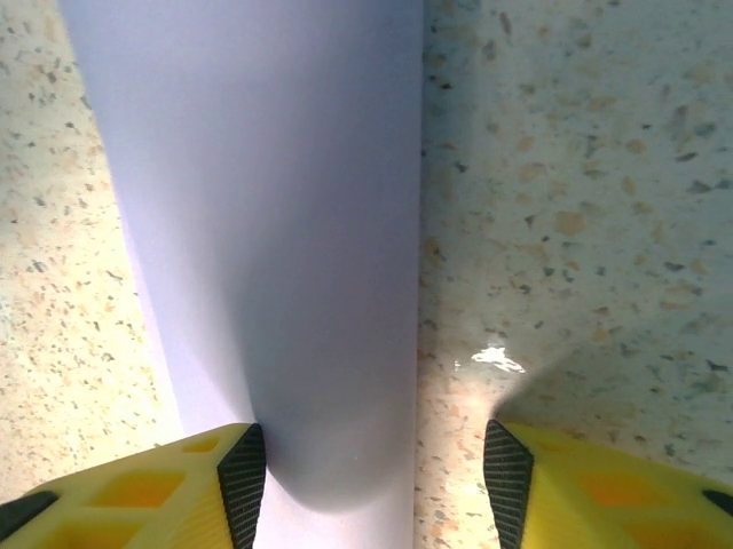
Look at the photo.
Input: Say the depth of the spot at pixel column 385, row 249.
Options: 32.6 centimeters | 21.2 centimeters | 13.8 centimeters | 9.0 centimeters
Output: 9.0 centimeters
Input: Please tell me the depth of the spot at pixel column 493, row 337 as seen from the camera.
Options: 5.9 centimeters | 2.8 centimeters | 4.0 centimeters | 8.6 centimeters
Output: 8.6 centimeters
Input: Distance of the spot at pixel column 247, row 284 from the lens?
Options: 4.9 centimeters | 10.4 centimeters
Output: 10.4 centimeters
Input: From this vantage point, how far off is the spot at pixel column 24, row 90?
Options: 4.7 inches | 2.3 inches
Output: 4.7 inches
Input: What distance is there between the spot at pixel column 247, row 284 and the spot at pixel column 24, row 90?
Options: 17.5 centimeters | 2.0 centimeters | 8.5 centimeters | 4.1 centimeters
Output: 8.5 centimeters
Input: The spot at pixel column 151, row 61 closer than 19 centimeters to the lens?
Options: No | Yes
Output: Yes
